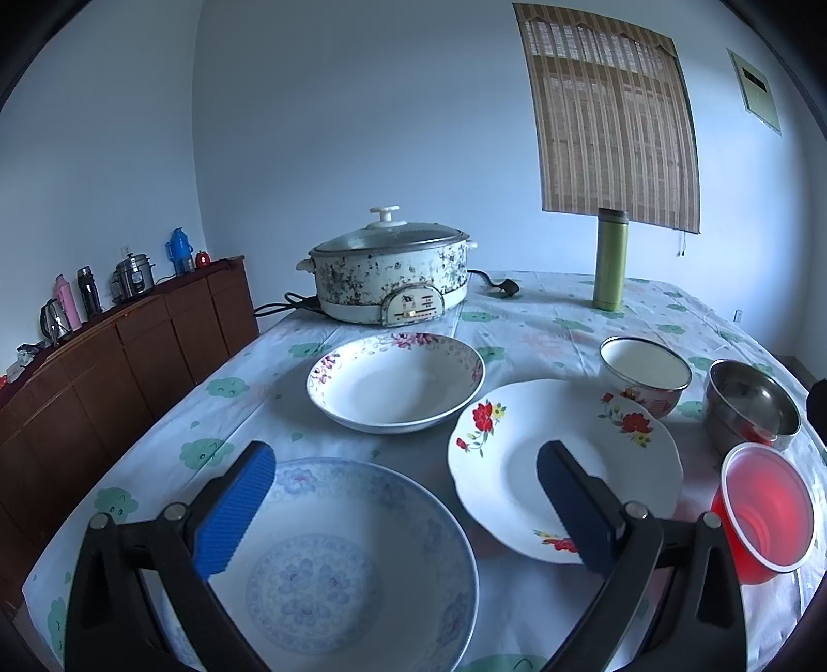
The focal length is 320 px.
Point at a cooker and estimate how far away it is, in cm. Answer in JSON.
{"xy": [391, 279], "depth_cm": 44.2}
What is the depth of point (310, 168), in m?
1.752
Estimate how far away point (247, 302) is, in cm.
229.2
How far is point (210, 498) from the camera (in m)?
0.070
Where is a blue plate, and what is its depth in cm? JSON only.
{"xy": [331, 569], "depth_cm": 15.2}
